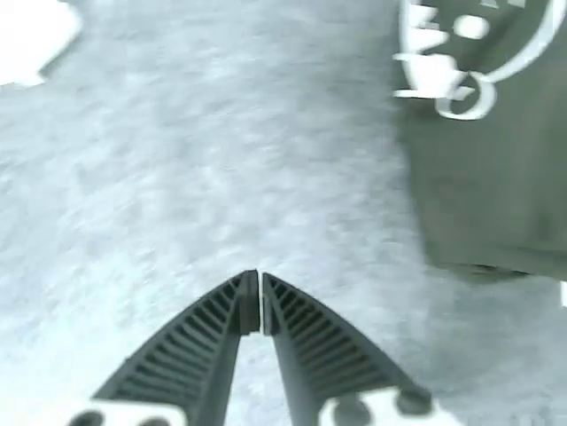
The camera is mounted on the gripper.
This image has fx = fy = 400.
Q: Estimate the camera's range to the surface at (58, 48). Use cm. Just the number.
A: 25
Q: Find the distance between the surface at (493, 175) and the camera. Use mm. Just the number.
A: 236
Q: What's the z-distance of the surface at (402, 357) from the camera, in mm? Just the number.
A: 257
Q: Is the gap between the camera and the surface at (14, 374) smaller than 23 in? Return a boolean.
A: true
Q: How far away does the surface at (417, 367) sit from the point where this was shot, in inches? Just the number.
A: 10
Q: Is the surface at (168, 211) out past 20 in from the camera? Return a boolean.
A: false
